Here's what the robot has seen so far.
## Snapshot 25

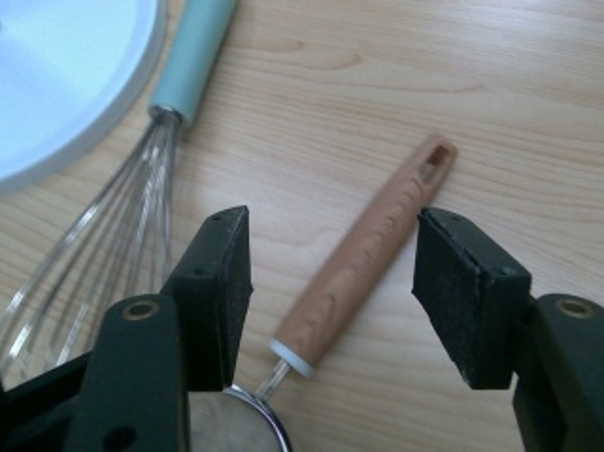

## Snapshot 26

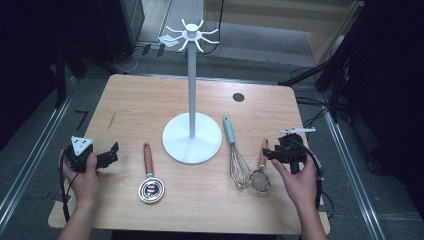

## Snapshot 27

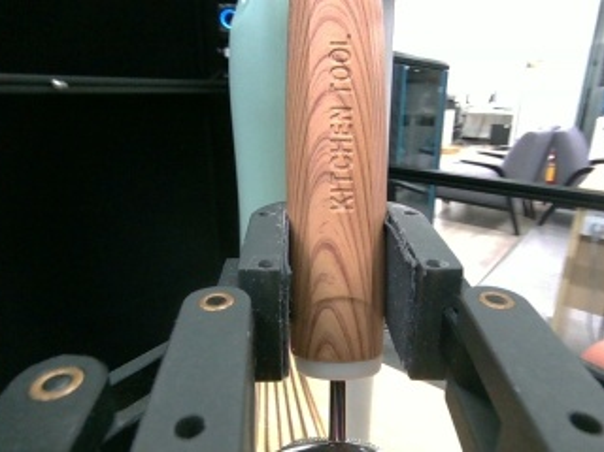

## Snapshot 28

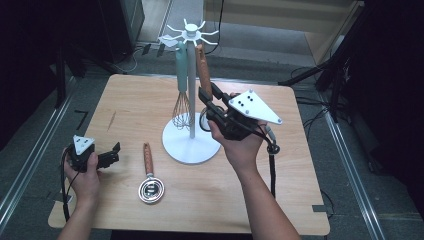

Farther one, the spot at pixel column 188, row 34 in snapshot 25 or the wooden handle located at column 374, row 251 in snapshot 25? the spot at pixel column 188, row 34 in snapshot 25
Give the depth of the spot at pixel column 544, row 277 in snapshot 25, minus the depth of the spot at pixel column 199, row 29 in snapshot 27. -1.078 metres
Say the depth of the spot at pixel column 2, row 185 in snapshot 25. about 0.214 metres
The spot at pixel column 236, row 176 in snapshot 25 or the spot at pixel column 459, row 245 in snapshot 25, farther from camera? the spot at pixel column 236, row 176 in snapshot 25
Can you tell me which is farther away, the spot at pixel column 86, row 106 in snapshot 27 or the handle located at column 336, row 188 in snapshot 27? the spot at pixel column 86, row 106 in snapshot 27
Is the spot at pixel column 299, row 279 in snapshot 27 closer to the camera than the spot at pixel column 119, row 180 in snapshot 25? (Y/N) Y
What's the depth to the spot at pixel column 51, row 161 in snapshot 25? about 0.214 metres
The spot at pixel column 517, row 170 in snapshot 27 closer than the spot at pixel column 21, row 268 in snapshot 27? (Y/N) N
